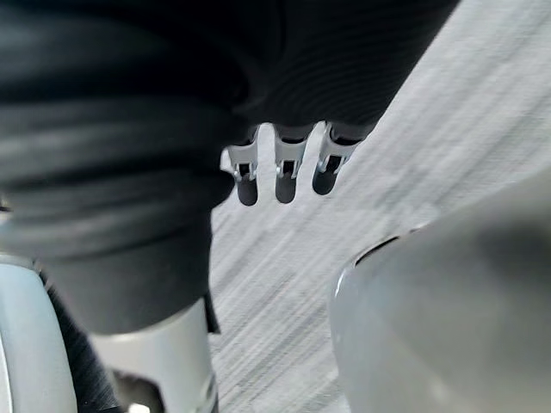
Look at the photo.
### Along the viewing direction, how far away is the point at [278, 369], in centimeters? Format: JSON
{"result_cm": 59.8}

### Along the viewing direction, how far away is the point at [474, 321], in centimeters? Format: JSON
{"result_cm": 15.1}

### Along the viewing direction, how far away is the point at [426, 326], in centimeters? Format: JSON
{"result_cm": 16.3}

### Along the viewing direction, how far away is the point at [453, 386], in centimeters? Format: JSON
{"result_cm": 14.5}

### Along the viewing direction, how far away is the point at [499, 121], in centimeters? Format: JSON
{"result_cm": 43.9}

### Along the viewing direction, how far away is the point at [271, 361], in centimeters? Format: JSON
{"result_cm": 60.7}

